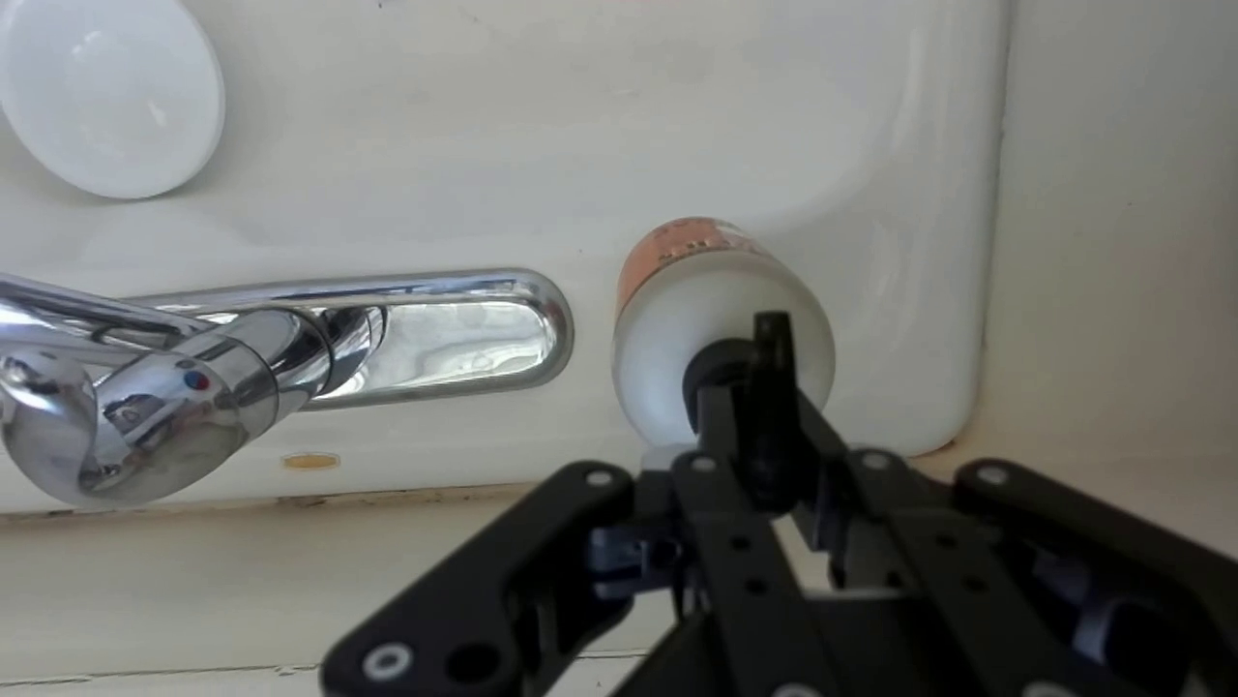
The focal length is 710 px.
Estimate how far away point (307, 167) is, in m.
0.487
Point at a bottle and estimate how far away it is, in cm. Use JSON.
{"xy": [706, 310], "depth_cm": 19.0}
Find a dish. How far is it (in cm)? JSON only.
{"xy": [111, 97], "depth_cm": 44.9}
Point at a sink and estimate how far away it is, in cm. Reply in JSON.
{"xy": [464, 145], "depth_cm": 48.6}
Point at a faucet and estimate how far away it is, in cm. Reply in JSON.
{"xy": [233, 381], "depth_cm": 25.1}
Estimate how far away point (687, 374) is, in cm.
18.5
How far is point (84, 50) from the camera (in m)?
0.443
